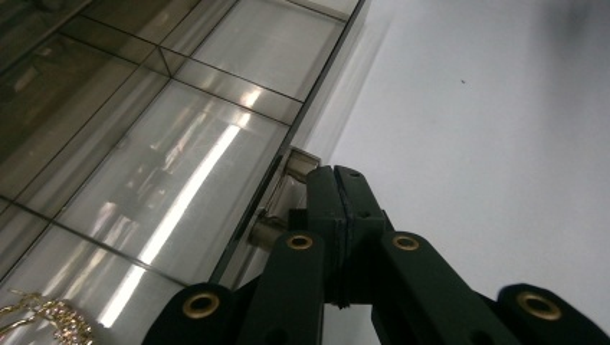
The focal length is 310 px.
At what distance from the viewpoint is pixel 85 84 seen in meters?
0.135

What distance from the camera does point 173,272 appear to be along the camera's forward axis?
105 millimetres

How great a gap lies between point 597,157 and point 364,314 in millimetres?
129

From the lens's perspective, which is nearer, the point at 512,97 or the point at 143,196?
the point at 143,196

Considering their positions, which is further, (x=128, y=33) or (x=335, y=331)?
(x=128, y=33)

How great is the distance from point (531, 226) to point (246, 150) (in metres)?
0.117

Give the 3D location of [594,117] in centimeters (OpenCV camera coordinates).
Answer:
(13.9, -2.7, 14.9)

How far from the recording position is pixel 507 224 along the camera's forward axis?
121mm

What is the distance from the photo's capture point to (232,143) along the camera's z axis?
129mm

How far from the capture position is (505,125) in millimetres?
143

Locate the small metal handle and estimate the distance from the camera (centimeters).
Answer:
(298, 164), 10.7 centimeters

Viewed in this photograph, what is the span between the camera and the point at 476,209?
12.3cm

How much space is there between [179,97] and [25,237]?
75 millimetres

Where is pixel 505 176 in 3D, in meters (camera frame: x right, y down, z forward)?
(0.085, 0.001, 0.131)

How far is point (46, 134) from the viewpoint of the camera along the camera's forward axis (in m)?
0.124

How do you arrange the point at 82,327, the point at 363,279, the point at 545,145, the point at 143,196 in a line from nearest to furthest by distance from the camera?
the point at 363,279
the point at 82,327
the point at 143,196
the point at 545,145

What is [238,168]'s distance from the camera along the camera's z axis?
0.406 feet

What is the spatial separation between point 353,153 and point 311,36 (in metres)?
0.070
